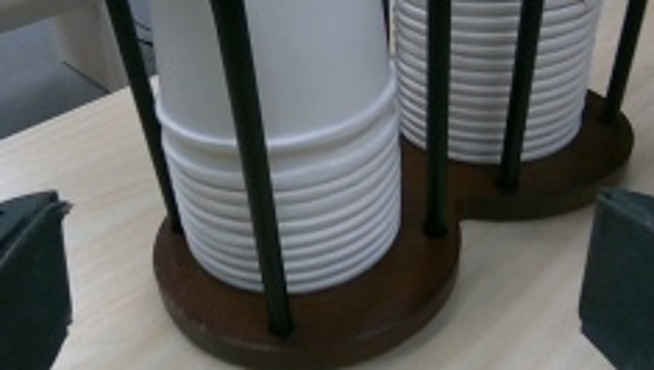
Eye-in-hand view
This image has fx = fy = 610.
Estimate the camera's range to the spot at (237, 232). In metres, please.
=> Estimated at 0.176 m.
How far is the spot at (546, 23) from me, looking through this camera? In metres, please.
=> It's roughly 0.207 m from the lens.
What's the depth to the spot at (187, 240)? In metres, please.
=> About 0.203 m.
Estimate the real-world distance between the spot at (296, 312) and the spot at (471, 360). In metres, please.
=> It comes to 0.052 m.
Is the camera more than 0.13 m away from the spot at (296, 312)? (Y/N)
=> Y.
